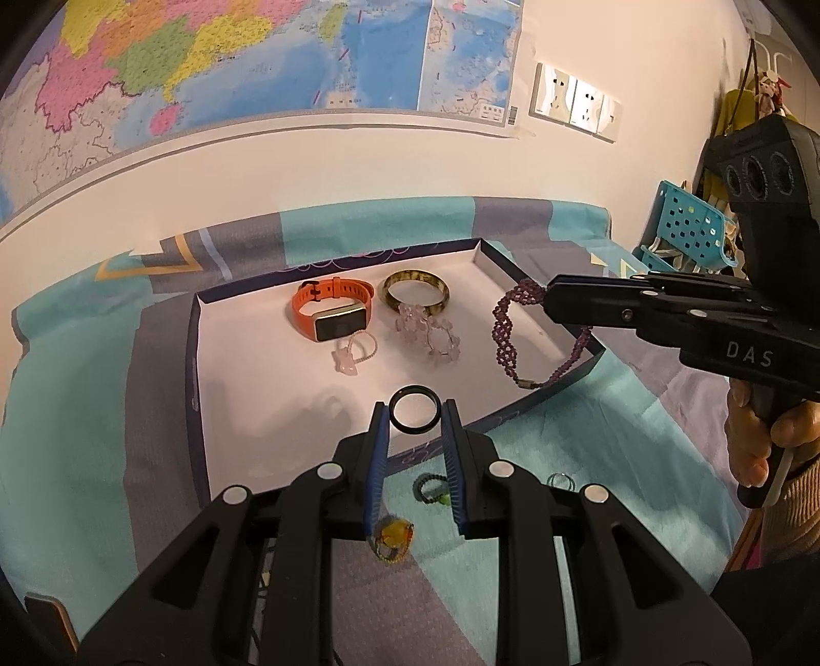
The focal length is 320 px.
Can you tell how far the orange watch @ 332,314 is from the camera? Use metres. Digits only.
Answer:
0.225
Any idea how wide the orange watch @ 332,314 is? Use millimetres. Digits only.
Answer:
64
